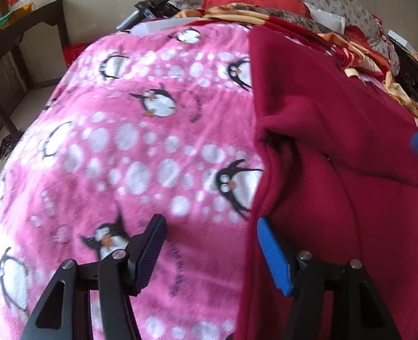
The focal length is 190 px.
range to the spot at pixel (225, 30) = 8.4 inches
d(the pink penguin blanket at (127, 134), the dark red garment at (353, 152)) = 8.6 inches
closer to camera (the pink penguin blanket at (127, 134) vs the spot at pixel (267, 276)) = The spot at pixel (267, 276)
the dark red garment at (353, 152) vs the spot at pixel (105, 200) closest = The spot at pixel (105, 200)
